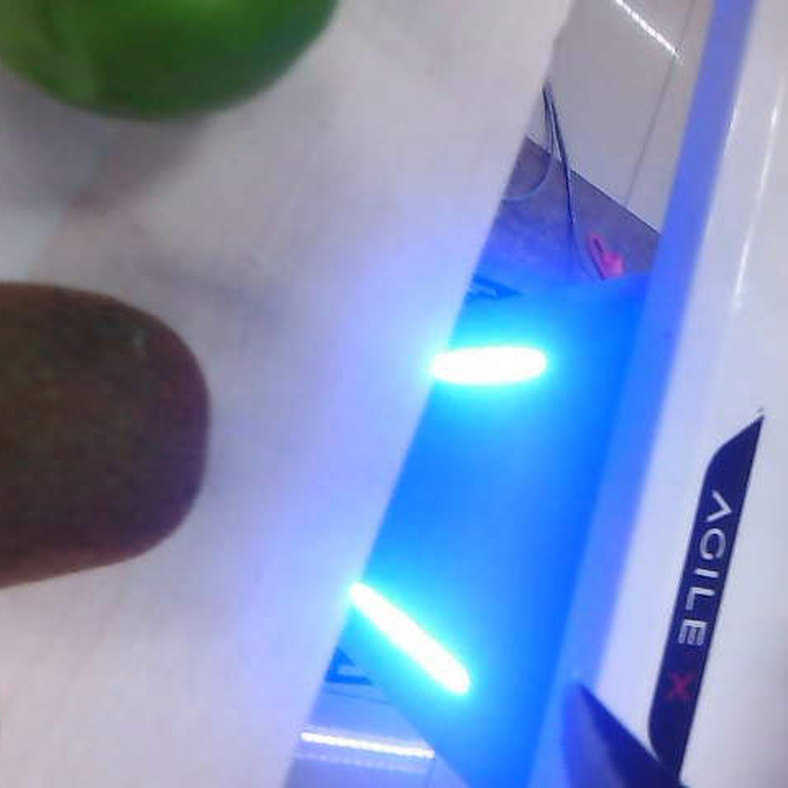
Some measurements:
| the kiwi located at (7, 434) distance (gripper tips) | 0.066 m |
